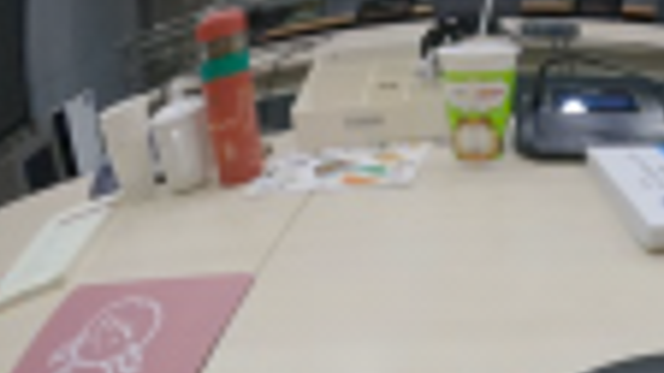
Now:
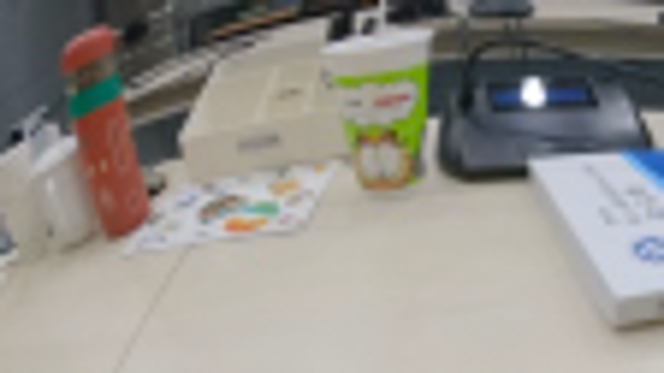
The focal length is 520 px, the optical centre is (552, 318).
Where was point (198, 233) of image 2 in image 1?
[317, 184]
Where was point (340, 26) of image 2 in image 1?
[435, 32]
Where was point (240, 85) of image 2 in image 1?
[343, 75]
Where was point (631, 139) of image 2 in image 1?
[663, 138]
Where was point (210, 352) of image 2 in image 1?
[350, 254]
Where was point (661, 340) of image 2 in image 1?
out of view
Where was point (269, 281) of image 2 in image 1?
[391, 214]
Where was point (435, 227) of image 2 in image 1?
[517, 188]
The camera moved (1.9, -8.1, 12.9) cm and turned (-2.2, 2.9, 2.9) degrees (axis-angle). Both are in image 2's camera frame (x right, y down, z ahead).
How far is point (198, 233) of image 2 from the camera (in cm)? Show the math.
In image 1: (317, 184)
Lens distortion: too large to triangulate
Estimated depth ≈ 38.2 cm
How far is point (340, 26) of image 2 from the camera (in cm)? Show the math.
In image 1: (435, 32)
Lens distortion: too large to triangulate
Estimated depth ≈ 45.1 cm
